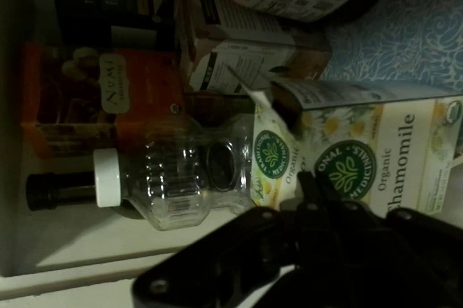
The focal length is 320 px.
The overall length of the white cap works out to 39 mm.
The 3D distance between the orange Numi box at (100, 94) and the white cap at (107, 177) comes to 108 mm.
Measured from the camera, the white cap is 207 mm away.
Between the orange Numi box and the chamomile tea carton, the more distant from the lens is the orange Numi box.
